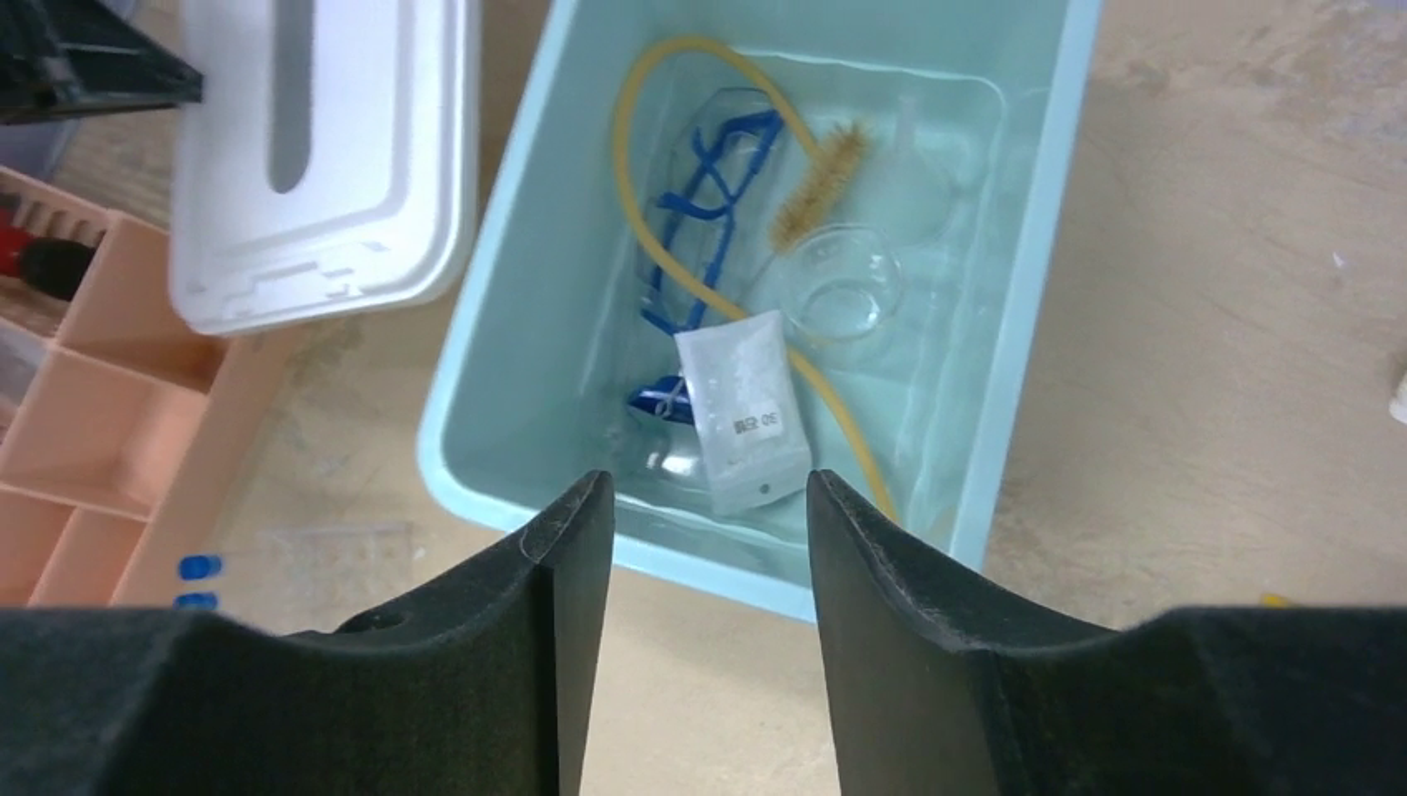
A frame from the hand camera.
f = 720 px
Q1. After a horizontal flip of the picture, would the white lid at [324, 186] sit further to the left or right than the white packet at [749, 430]?
A1. Right

Q2. Which way in the image should the white lid be dragged so it ends up nearer the white packet at [749, 430], left or right?
A2. Right

